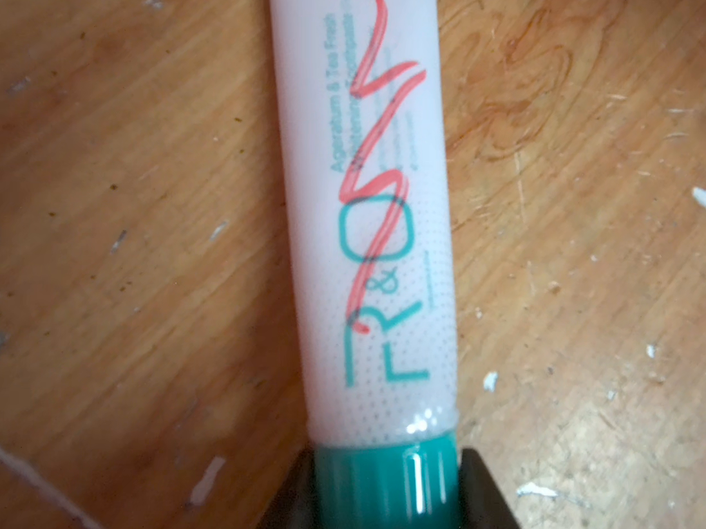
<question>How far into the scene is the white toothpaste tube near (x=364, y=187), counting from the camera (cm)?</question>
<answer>approx. 9.1 cm</answer>
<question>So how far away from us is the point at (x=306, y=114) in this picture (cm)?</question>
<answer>approx. 9.6 cm</answer>
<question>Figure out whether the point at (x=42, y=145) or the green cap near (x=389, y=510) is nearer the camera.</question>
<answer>the green cap near (x=389, y=510)</answer>
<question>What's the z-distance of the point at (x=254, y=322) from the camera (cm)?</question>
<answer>approx. 10.5 cm</answer>
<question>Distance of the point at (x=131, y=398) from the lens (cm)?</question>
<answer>approx. 10.0 cm</answer>
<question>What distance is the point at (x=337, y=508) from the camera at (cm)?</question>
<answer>approx. 8.5 cm</answer>
